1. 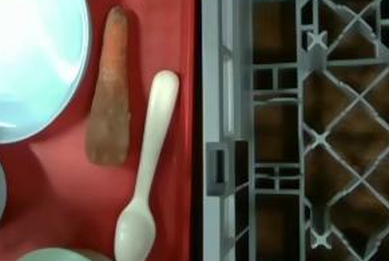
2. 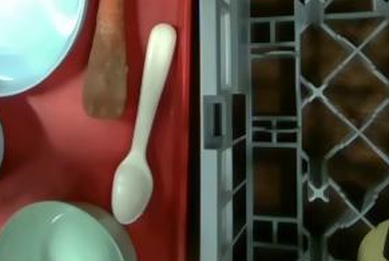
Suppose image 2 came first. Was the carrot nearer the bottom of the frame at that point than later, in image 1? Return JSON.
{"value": "no"}
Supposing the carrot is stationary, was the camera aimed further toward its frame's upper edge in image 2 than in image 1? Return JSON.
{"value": "no"}
